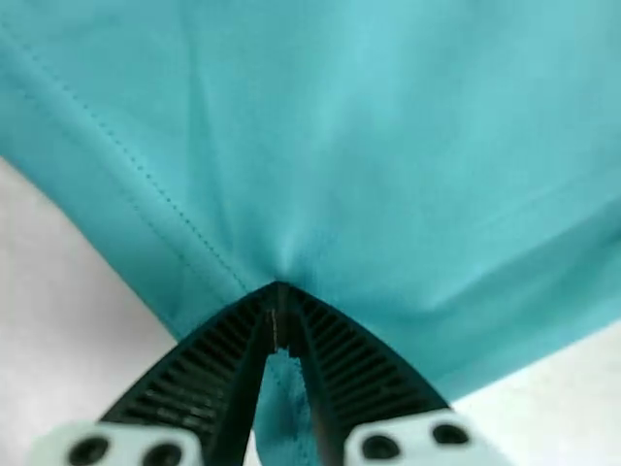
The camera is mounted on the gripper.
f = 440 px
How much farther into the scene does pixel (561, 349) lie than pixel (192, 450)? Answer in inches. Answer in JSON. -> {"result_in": 2.3}
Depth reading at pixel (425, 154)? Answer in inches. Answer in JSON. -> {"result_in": 4.7}
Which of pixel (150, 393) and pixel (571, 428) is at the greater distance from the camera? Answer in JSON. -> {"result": "pixel (571, 428)"}
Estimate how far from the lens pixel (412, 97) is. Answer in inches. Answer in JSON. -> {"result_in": 4.5}
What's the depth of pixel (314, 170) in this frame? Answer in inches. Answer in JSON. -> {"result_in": 4.8}
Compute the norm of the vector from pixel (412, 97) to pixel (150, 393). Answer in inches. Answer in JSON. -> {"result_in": 3.6}
